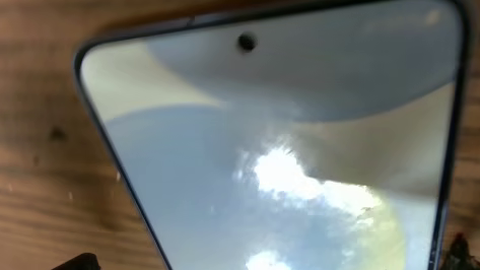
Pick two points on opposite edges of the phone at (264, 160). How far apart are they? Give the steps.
Physical size ≈ 8.1 cm
Opposite edges: (116, 163), (453, 158)
Apparent size = √((453 − 116)² + (163 − 158)²) = 337 px
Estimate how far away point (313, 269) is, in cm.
8.9
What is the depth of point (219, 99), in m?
0.066
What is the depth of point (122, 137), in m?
0.075
